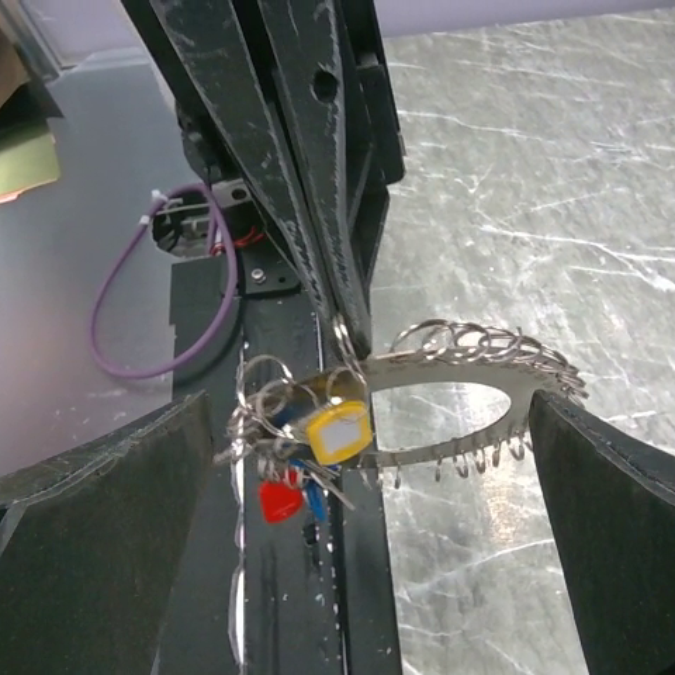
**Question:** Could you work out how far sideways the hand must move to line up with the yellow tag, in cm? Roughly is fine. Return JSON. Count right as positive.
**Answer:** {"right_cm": -1}

